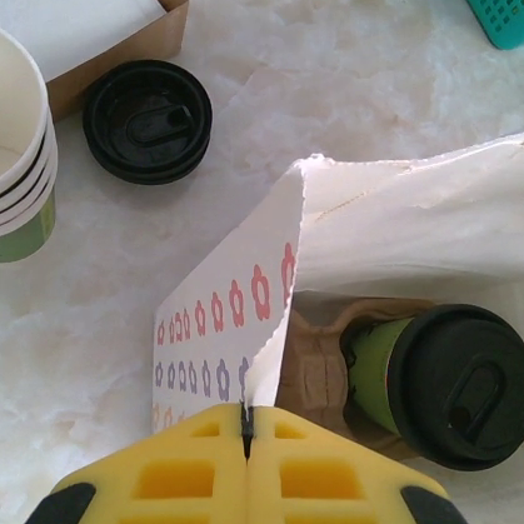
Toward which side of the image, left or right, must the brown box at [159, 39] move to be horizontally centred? right
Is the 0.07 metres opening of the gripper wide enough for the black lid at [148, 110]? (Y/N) N
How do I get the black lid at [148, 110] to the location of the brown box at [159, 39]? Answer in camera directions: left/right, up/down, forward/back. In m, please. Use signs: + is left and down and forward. (-0.008, -0.054, 0.001)
